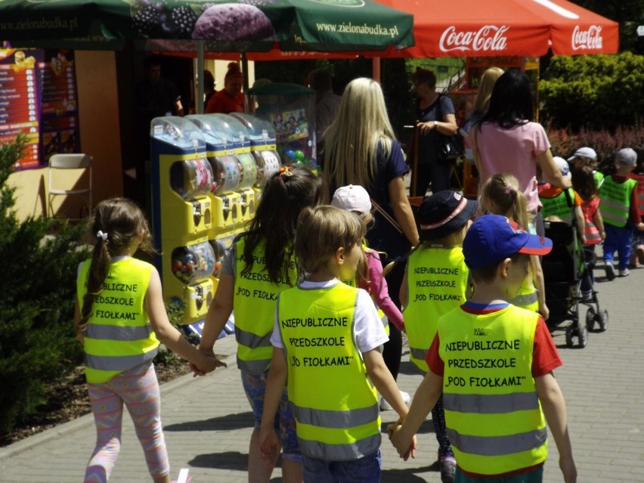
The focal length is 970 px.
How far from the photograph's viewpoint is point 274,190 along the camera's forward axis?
14.4ft

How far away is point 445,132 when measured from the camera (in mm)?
10180

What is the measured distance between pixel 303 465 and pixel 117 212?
4.94 feet

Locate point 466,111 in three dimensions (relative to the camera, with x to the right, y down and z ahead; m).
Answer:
(2.21, -1.98, 14.86)

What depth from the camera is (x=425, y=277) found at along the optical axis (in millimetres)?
4867

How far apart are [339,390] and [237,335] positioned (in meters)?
0.90

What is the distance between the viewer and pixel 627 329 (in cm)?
859

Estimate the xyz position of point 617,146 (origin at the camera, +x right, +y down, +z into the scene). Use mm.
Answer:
(4487, -1448, 14820)

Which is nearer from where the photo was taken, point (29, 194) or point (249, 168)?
point (249, 168)

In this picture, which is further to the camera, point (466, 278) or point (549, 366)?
point (466, 278)

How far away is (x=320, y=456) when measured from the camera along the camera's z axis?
3.73 metres

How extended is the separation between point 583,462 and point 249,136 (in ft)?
15.0

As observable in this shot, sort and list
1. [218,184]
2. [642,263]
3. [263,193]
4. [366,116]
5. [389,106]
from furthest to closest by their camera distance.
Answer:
[389,106], [642,263], [218,184], [366,116], [263,193]

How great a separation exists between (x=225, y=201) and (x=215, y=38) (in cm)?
154

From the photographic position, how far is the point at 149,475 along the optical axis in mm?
5344

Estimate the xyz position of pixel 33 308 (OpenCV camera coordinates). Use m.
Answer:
(-1.79, 0.41, 6.04)

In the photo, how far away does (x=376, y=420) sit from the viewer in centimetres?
375

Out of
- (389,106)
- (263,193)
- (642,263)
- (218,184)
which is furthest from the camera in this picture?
(389,106)

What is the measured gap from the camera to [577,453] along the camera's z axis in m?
5.55

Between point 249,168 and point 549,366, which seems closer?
point 549,366

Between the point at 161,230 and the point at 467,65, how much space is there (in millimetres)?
8502

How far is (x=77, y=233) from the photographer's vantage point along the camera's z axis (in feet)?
21.7

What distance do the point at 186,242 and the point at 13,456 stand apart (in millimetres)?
2719
